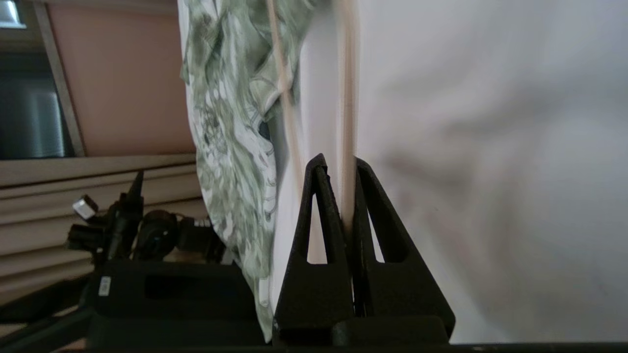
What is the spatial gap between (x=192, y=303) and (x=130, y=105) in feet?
4.147

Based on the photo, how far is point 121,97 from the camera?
1384 mm

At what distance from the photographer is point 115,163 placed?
1.363 metres

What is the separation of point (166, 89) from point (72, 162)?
0.490m

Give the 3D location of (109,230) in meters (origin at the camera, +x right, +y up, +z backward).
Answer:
(-0.444, -0.114, -0.680)

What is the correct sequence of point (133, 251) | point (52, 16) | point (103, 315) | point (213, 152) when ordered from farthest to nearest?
point (52, 16), point (133, 251), point (213, 152), point (103, 315)

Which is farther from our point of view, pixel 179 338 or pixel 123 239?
pixel 123 239

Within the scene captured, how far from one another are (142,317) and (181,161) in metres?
1.165

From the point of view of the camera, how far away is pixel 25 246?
1263 millimetres

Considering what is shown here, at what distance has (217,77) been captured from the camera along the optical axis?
37.8 centimetres

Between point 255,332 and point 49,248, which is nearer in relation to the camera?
point 255,332

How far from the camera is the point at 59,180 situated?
1.293 meters

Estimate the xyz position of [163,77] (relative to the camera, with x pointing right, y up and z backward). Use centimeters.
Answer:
(-67.3, 44.8, -140.2)

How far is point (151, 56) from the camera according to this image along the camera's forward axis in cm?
137.4

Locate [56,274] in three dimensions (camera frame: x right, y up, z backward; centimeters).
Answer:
(-108.6, -40.9, -131.5)

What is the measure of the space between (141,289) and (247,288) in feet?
0.498

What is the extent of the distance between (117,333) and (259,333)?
0.179 m

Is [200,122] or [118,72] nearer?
[200,122]

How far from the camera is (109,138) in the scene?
4.653 feet

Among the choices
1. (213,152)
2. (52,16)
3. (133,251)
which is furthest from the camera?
(52,16)

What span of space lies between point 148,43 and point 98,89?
0.968ft

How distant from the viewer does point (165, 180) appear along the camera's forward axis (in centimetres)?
140.2

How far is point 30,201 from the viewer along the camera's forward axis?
4.134 ft
